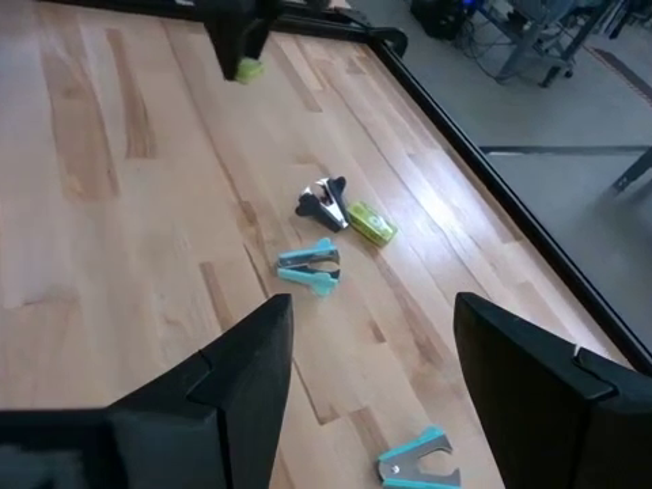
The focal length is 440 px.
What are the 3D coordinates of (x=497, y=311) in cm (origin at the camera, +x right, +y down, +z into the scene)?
(3.6, 1.4, 9.2)

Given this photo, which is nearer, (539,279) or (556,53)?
(539,279)

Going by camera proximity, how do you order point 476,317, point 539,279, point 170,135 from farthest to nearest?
point 539,279, point 170,135, point 476,317

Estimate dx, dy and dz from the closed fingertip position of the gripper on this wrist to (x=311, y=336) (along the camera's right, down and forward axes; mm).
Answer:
(-26, 57, 255)

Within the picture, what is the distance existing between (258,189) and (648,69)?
479.5 centimetres

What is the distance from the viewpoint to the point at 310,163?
1.664 ft

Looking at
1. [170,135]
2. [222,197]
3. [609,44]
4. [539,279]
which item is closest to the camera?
[222,197]

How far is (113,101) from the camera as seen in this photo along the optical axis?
0.46 metres

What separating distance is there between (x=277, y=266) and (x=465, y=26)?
3.73 metres

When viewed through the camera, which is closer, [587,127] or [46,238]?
[46,238]

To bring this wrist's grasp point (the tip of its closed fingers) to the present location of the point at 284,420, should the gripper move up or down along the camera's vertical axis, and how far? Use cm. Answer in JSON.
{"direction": "down", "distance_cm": 10.5}

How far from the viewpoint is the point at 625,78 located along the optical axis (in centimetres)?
402.2

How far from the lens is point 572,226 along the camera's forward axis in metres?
2.30

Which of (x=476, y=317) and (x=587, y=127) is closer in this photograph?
(x=476, y=317)

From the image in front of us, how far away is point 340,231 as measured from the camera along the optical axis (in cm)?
45.2

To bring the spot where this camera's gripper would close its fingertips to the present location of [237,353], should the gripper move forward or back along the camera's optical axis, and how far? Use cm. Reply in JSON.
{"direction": "back", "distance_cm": 3.5}

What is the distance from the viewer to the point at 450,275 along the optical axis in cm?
46.4

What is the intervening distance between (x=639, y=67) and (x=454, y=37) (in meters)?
1.85

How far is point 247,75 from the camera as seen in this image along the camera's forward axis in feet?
1.40

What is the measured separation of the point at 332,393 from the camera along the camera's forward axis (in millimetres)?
336

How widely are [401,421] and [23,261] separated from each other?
0.30 metres

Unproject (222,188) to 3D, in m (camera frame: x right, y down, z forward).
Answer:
(-0.101, -0.055, 0.436)

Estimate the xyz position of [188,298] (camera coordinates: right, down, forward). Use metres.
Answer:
(-0.107, 0.042, 0.349)

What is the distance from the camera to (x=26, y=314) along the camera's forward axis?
30.2 cm

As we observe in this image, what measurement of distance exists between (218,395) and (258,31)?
0.42 meters

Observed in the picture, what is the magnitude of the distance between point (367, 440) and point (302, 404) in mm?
54

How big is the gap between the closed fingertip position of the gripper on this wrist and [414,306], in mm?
322
